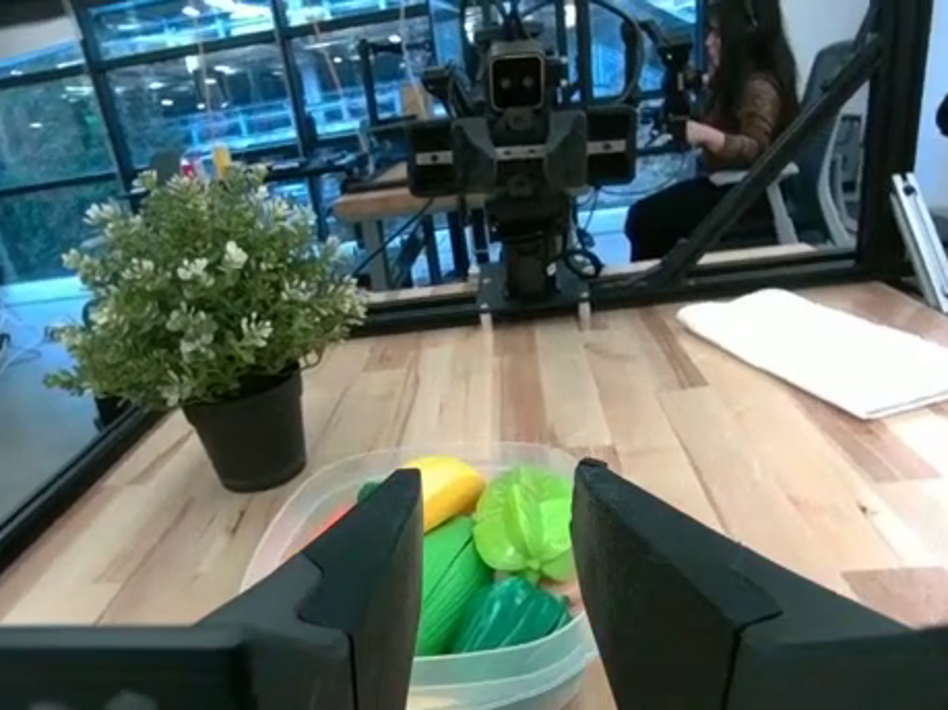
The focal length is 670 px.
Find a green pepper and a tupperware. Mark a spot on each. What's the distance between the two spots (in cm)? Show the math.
Green pepper: pixel (517, 611), depth: about 26.8 cm
Tupperware: pixel (494, 690), depth: about 24.2 cm
Difference across the image: about 2.3 cm
Depth difference = 26.8 - 24.2 = 2.6 cm
Straight-line distance = sqrt(difference across the image^2 + depth difference^2) = sqrt(2.3^2 + 2.6^2) = 3.5 cm
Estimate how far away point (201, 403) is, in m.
0.438
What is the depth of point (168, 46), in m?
3.665
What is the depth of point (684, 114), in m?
2.261
